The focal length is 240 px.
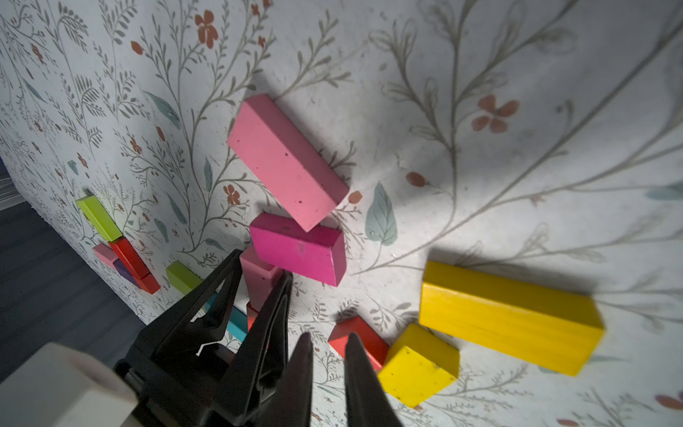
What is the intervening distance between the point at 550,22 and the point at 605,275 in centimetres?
8.2

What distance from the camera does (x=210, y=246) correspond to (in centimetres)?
22.5

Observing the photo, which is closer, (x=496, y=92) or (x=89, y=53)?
(x=496, y=92)

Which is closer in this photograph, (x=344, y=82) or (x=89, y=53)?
(x=344, y=82)

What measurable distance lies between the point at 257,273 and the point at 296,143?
0.101m

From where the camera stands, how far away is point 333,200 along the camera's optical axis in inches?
4.32

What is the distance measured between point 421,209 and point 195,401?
143 mm

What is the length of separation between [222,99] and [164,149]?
87 mm

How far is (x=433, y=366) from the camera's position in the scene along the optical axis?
13.3 centimetres

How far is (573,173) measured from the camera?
2.99 inches

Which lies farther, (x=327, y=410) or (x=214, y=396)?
(x=327, y=410)

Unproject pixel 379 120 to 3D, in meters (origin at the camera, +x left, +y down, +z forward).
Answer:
(-0.020, -0.033, 0.097)

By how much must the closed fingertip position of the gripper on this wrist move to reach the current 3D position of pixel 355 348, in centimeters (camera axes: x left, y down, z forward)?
(-0.8, -0.6, -1.3)

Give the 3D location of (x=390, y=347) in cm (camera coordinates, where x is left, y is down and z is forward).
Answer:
(-4.2, 9.1, 16.9)

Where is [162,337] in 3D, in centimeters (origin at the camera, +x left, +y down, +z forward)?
(10.1, 7.2, 14.4)

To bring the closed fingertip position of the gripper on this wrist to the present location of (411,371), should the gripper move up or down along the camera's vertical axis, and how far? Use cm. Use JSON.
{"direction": "down", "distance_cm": 4.1}

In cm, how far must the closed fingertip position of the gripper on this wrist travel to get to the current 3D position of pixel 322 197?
5.8

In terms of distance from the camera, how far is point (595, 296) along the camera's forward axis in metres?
0.091

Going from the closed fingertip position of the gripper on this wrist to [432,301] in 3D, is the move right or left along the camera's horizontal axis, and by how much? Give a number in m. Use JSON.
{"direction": "right", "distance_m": 0.046}

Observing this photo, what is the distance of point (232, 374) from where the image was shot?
0.126 metres

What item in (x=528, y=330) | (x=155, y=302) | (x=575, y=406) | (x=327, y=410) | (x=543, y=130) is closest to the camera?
(x=543, y=130)

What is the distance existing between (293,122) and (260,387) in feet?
0.488

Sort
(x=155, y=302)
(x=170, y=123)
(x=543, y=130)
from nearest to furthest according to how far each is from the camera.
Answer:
(x=543, y=130)
(x=170, y=123)
(x=155, y=302)

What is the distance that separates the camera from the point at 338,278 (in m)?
0.139

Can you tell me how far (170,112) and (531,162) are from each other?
0.638ft

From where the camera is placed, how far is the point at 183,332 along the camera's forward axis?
6.23 inches

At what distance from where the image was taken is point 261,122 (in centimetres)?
10.7
